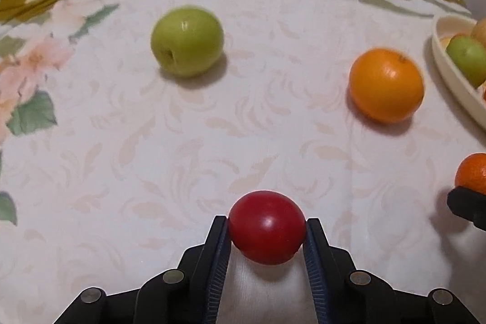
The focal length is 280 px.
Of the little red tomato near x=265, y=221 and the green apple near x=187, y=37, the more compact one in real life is the little red tomato.
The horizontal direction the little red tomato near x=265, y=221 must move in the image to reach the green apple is left.
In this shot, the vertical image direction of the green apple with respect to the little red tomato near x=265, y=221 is up.
